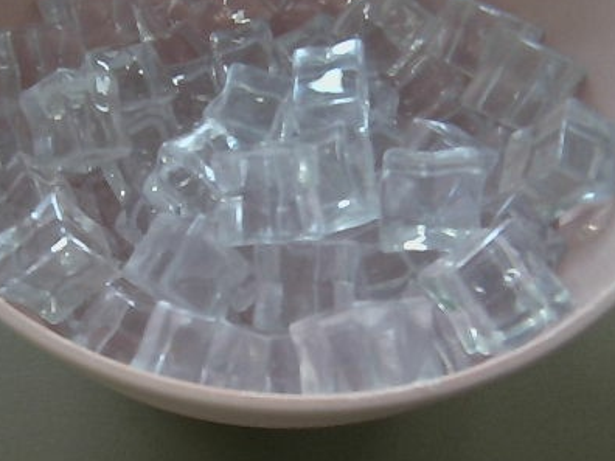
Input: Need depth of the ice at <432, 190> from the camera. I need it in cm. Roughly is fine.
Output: 19cm.
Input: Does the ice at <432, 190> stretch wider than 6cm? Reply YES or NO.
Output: NO.
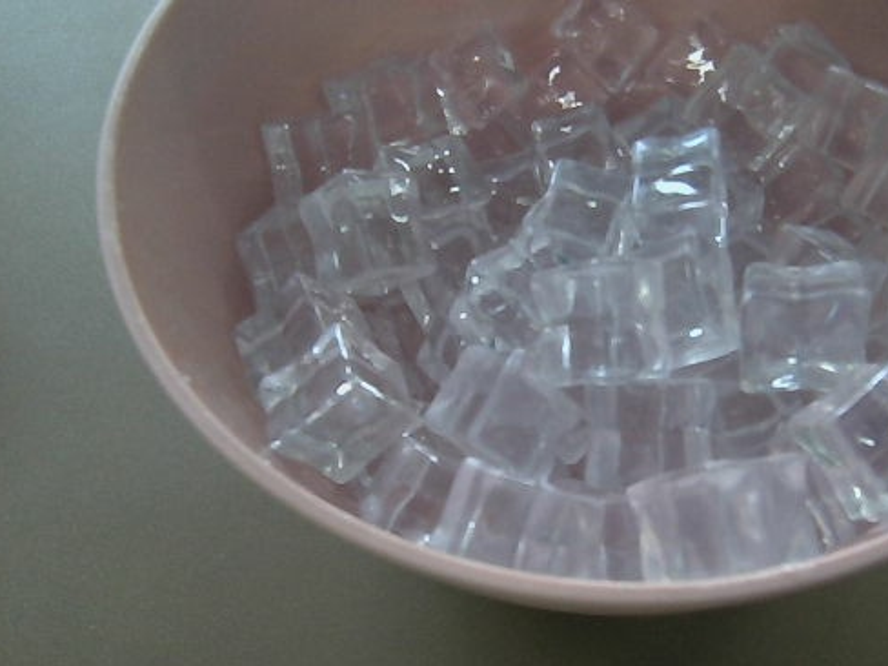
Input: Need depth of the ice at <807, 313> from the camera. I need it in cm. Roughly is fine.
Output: 18cm.
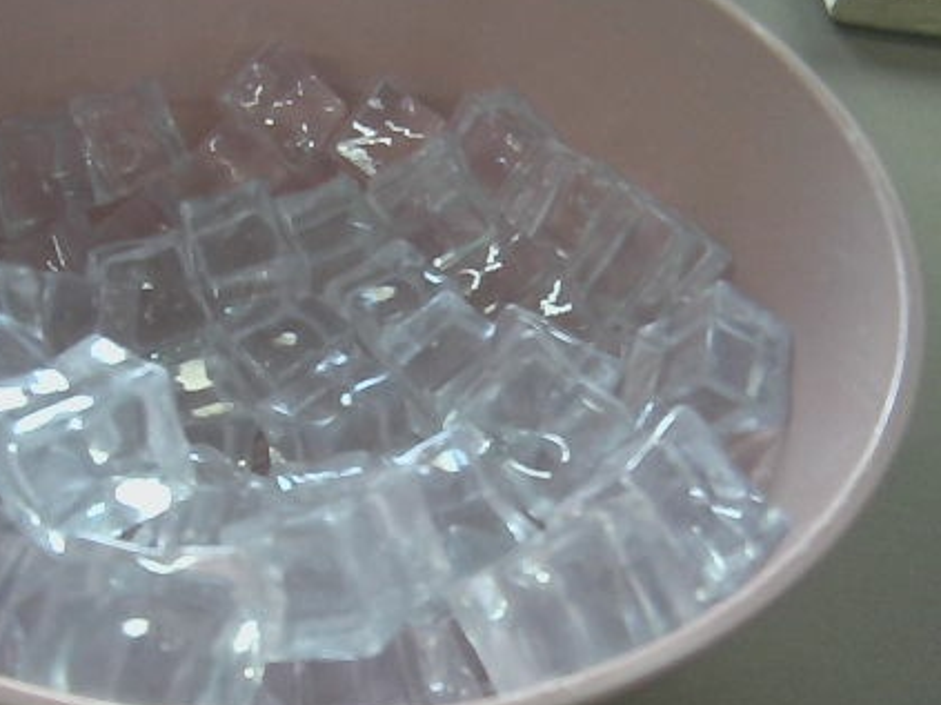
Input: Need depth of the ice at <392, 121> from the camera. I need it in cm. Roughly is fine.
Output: 23cm.
